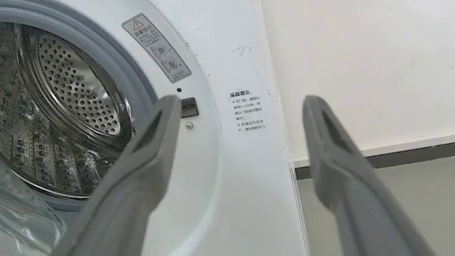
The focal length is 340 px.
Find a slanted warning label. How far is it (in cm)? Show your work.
Position in the image: (139, 27)
Edges: (131, 18), (183, 77)
Span in the image = sqrt((183 - 131)^2 + (77 - 18)^2) = 79 px
Physical span: about 8.1 cm
Distance = focal length * physical span / span in the image = 340 * 8.1 / 79 = 34.9 cm
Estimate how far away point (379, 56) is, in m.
0.853
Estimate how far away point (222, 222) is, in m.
0.416
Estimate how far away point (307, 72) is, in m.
0.879
